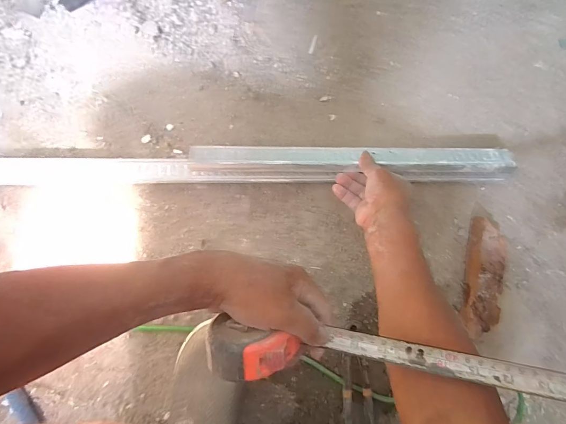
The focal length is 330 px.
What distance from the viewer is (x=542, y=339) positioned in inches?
20.91

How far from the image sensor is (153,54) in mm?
524

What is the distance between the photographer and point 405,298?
13.12 inches

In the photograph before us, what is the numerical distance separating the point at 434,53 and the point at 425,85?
59 millimetres

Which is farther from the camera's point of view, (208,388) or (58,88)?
(58,88)

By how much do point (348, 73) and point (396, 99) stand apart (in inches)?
3.65

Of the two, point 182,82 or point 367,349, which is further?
point 182,82

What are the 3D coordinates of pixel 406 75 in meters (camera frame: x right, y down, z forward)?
(0.210, -0.232, 0.541)

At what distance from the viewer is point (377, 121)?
1.755 ft

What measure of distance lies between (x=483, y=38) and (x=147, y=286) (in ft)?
2.12

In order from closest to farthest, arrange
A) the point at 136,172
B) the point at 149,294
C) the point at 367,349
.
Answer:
the point at 149,294, the point at 367,349, the point at 136,172

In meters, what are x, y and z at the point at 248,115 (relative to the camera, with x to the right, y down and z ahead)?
(-0.051, -0.152, 0.532)

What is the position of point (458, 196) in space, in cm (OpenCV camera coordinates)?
(30.5, -2.7, 54.1)

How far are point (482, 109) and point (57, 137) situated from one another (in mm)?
684

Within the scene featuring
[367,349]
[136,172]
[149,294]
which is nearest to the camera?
[149,294]

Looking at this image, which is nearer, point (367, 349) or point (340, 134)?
point (367, 349)

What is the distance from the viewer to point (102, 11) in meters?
0.53

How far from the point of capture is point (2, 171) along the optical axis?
521 mm

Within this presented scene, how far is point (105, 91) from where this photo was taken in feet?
1.73

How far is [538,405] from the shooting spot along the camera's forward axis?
0.53 metres

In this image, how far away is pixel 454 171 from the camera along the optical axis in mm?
503

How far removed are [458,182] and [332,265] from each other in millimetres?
262

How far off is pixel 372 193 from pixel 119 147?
1.259ft
